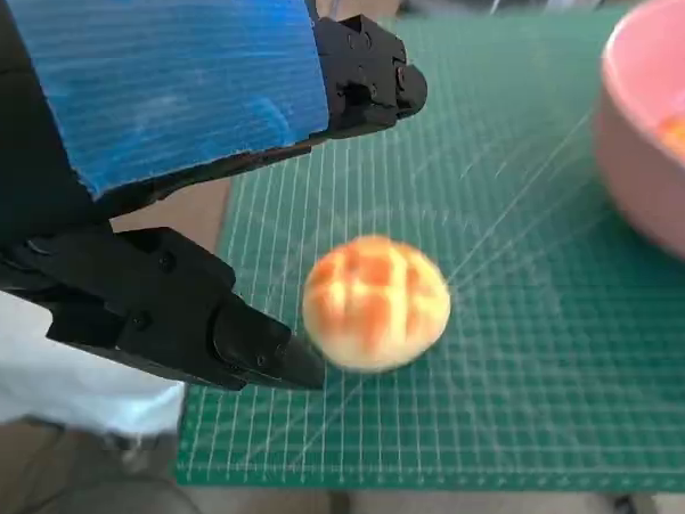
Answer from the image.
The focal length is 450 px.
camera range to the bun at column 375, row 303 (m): 0.193
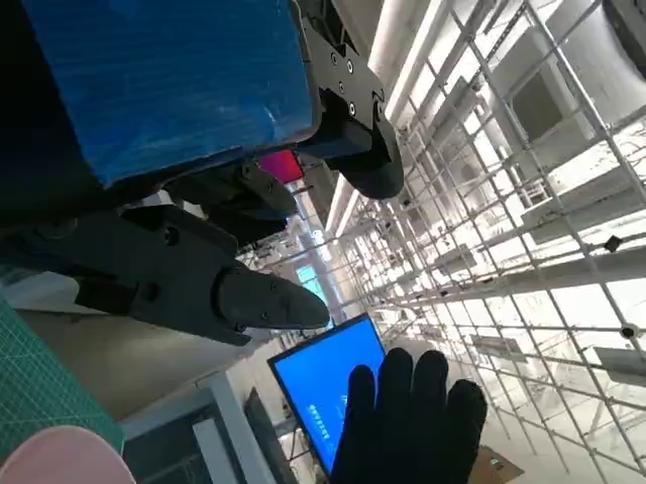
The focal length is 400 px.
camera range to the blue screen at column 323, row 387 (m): 1.077
